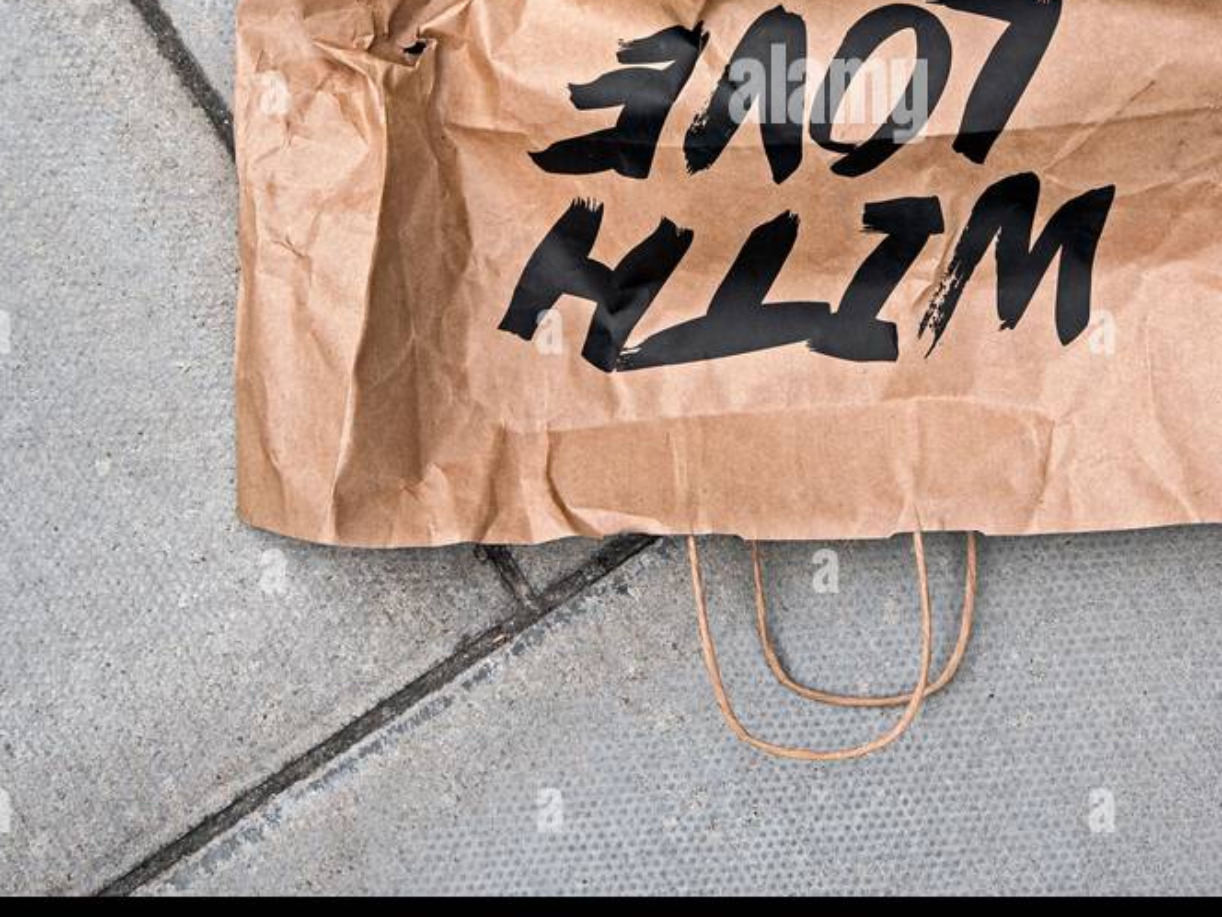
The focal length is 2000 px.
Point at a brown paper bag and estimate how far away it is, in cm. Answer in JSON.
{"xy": [821, 137], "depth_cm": 82.9}
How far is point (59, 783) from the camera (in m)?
0.867
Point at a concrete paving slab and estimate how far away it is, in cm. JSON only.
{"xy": [1186, 691], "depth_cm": 87.1}
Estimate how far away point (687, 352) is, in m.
0.831
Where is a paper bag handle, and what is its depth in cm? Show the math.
Pixel: (819, 695)
Edge pixels: (705, 671), (968, 643)
Size in the image = √((968 − 705)² + (671 − 643)²) = 264 px
Physical size ≈ 11.3 cm
Depth = focal length × physical size ÷ size in the image = 2000 × 11.3 ÷ 264 = 85.6 cm
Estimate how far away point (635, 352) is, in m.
0.832
